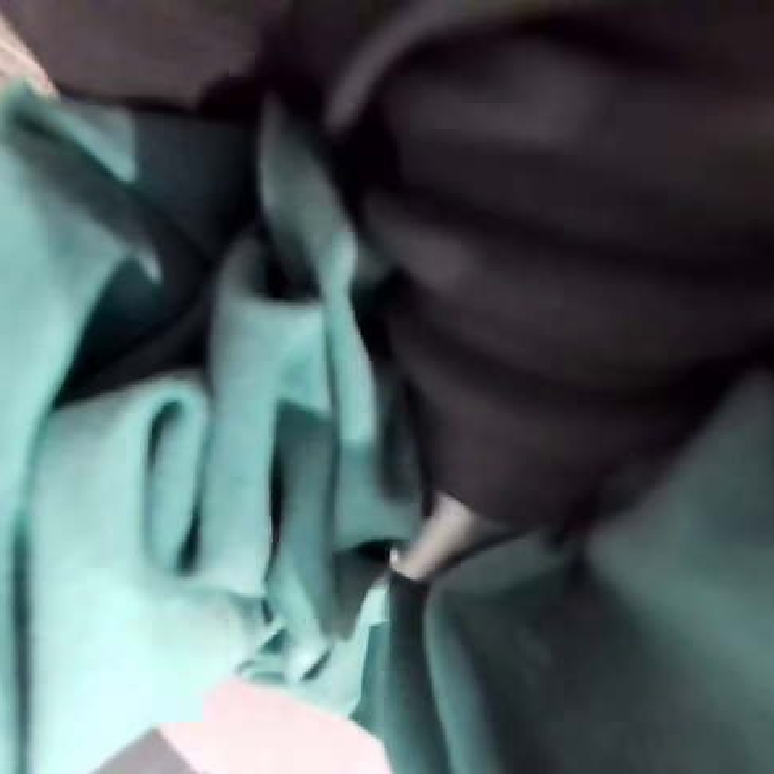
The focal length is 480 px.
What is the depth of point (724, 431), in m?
0.06
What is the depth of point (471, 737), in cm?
7.5
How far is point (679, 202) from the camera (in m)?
0.05
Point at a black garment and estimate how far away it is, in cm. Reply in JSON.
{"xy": [610, 192], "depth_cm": 5.2}
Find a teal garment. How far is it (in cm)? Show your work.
Location: (108, 382)
Opposite edges: (131, 113), (131, 739)
Size in pixels = 739 - 113 = 626 px
Real size: about 7.8 cm
Depth = focal length * real size / size in pixels = 480 * 7.8 / 626 = 6.0 cm
